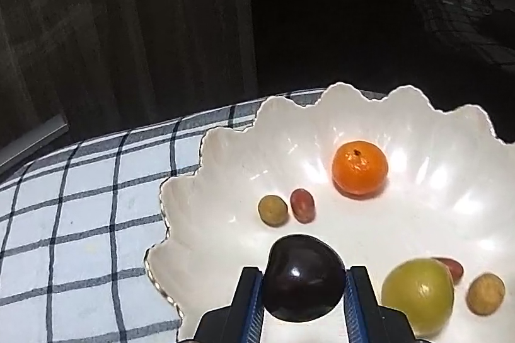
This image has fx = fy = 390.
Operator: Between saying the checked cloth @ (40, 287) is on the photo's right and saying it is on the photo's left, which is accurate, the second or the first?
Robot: the second
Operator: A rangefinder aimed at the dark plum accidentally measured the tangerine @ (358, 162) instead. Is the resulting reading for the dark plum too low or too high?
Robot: too high
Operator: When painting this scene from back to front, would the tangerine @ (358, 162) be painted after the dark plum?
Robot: no
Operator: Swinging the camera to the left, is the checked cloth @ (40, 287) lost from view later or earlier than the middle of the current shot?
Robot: later
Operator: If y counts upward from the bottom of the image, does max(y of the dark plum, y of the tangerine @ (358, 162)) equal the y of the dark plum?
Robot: no
